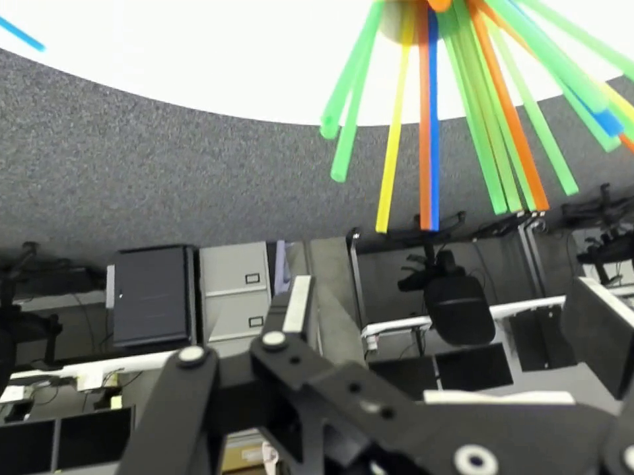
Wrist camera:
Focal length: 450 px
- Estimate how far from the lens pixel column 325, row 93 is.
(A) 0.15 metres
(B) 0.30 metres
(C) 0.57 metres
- (C) 0.57 metres
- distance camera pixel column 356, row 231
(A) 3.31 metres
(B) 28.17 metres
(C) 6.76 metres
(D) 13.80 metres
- (A) 3.31 metres
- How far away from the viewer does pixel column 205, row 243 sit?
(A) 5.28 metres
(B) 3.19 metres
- (B) 3.19 metres
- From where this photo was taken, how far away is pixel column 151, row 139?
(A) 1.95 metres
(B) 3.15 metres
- (A) 1.95 metres
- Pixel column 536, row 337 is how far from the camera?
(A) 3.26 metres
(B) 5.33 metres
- (A) 3.26 metres
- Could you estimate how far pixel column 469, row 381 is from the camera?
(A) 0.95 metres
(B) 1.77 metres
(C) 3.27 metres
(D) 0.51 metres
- (C) 3.27 metres
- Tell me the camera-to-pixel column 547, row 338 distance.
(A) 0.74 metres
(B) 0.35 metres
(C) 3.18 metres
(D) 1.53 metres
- (C) 3.18 metres
